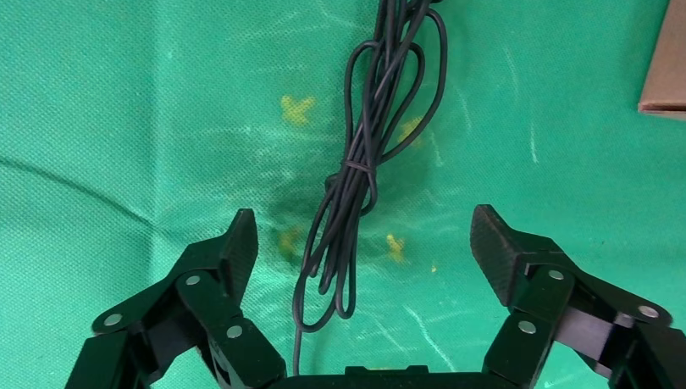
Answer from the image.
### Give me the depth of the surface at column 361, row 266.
18.9 cm

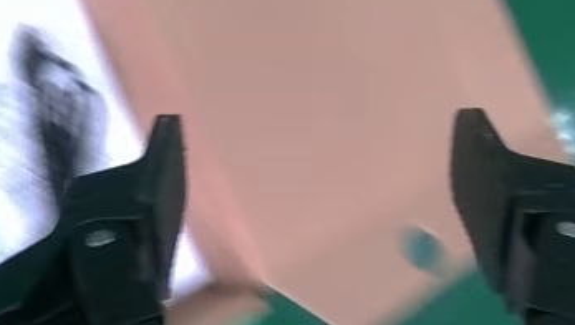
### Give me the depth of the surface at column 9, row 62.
36.2 cm

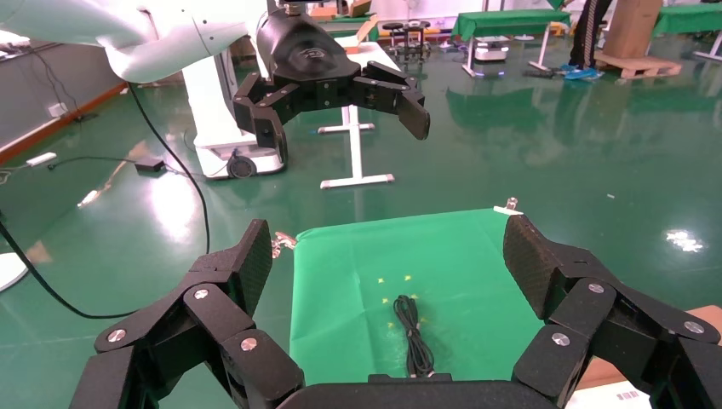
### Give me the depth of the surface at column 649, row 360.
9.1 cm

